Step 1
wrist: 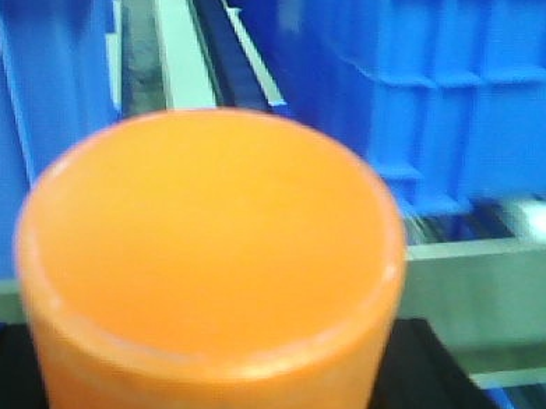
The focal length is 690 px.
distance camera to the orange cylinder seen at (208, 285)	0.07m.
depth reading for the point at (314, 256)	0.08m.
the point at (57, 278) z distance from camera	0.07m.
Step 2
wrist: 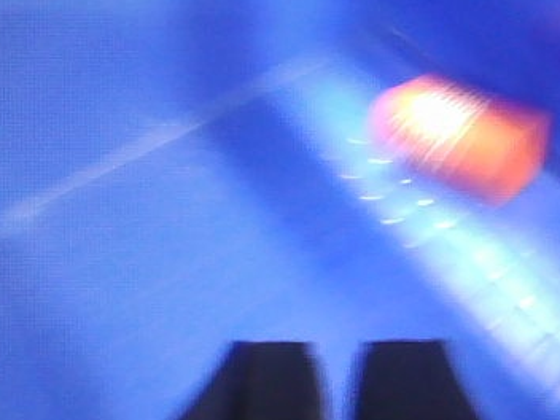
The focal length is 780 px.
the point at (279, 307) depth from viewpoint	0.41m.
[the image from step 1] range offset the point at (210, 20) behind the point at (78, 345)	0.60m.
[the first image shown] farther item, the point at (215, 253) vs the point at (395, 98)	The point at (395, 98).
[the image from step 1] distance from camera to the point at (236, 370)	0.07m.
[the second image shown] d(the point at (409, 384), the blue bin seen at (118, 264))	0.37m.
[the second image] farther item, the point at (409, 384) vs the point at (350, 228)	The point at (350, 228).
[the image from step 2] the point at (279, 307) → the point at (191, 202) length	0.10m.
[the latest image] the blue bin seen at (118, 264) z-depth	0.45m.
